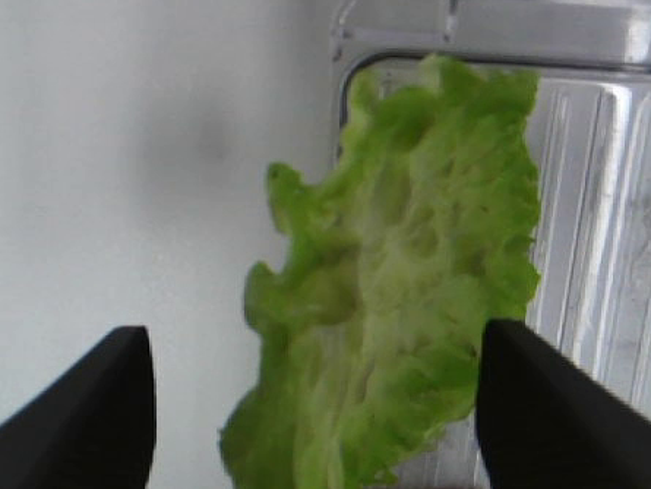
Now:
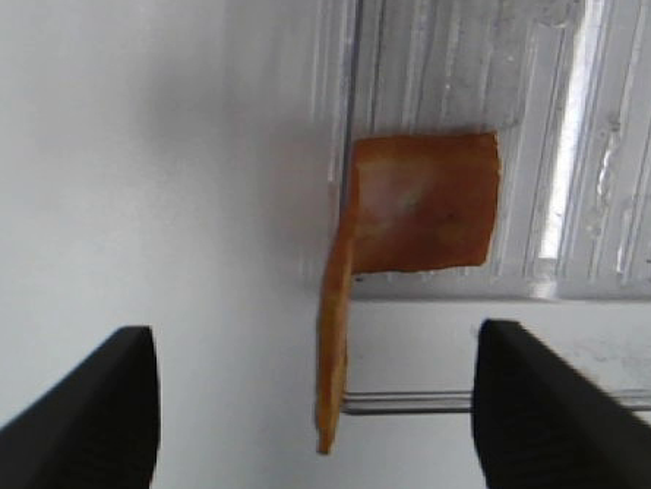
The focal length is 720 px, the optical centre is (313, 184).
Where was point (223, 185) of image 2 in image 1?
out of view
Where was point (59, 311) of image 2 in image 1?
out of view
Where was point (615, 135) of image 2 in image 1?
out of view
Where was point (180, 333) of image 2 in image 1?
out of view
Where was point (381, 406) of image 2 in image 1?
out of view
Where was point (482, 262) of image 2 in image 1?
out of view
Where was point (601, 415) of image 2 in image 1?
on the gripper
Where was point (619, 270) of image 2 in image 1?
out of view
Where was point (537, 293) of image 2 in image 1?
out of view
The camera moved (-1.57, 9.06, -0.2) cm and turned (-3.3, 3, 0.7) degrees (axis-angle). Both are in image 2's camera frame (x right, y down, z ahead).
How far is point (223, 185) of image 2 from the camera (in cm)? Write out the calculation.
Same point in image 1: out of view, so can't triangulate
Depth by eye ≈ 21.3 cm
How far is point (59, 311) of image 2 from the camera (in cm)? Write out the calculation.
Same point in image 1: out of view, so can't triangulate
Depth by eye ≈ 21.9 cm
